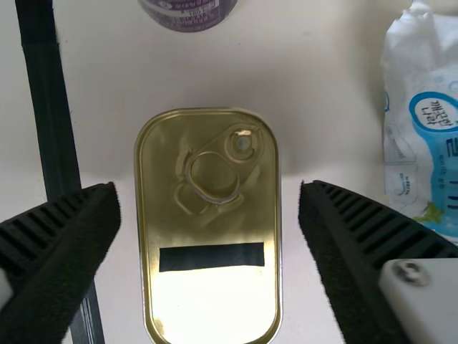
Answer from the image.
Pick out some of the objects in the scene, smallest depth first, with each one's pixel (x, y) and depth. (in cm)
- gold rectangular tin can: [207, 182], 10.1 cm
- white blue plastic packet: [419, 59], 11.8 cm

